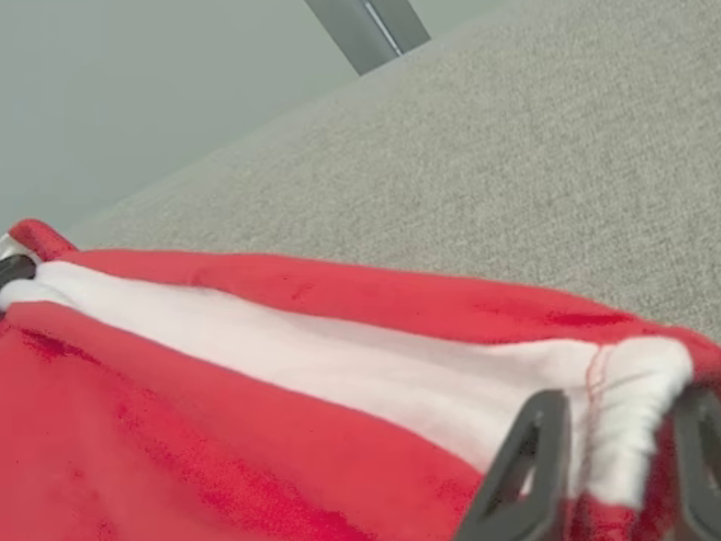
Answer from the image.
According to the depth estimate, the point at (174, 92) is 26.6 inches from the camera.
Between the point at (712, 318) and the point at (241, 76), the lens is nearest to the point at (712, 318).
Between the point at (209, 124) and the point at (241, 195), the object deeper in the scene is the point at (209, 124).
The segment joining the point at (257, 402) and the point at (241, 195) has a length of 6.4 inches.
